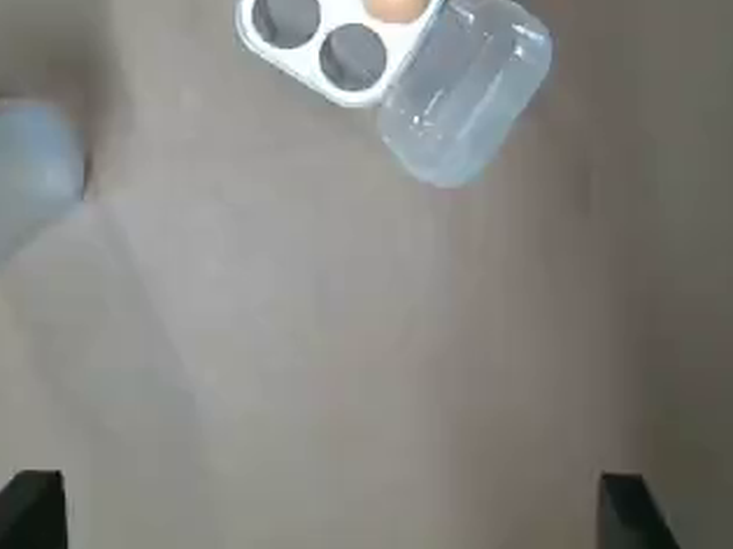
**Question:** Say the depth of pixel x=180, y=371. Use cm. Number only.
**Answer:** 62.5

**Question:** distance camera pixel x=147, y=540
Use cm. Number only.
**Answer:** 66.6

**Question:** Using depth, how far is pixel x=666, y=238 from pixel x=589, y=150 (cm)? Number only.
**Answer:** 8.0

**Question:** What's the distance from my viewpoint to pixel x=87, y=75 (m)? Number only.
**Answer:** 0.564

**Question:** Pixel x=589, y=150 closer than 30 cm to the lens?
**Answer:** no

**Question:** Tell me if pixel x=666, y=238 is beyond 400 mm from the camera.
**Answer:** yes

